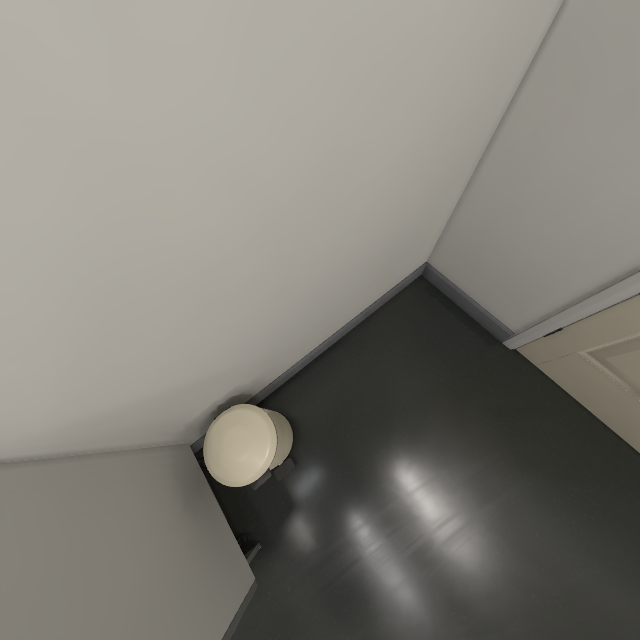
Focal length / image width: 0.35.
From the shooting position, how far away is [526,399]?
1156 mm

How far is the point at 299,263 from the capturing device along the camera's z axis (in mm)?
616

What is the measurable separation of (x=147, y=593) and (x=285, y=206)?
0.855 metres

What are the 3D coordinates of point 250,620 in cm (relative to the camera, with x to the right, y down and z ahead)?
(-25.8, 111.6, 93.2)

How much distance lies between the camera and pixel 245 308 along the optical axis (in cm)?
60.9

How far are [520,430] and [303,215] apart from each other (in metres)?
1.303

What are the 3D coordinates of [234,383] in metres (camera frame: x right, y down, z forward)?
(-0.307, 0.228, 0.902)

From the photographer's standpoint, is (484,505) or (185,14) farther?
(484,505)

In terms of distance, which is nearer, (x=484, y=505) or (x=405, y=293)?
(x=484, y=505)

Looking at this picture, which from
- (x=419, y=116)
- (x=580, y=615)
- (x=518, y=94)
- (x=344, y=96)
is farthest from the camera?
(x=580, y=615)

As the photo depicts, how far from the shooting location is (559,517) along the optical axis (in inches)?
38.71

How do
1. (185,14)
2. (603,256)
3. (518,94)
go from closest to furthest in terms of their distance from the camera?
(185,14) → (518,94) → (603,256)

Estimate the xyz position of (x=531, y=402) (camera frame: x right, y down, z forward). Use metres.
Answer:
(0.969, 0.378, 1.149)

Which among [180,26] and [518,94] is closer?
[180,26]

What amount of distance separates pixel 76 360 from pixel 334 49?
59.4cm

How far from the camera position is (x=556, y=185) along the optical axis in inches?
28.60

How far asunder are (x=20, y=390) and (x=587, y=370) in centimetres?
165.1

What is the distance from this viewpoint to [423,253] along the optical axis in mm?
1225

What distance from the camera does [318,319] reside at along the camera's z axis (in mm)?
971

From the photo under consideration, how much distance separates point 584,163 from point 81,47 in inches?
39.66

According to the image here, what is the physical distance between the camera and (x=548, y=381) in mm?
1179

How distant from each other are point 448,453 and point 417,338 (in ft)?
1.747

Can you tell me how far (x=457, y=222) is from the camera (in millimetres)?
1065
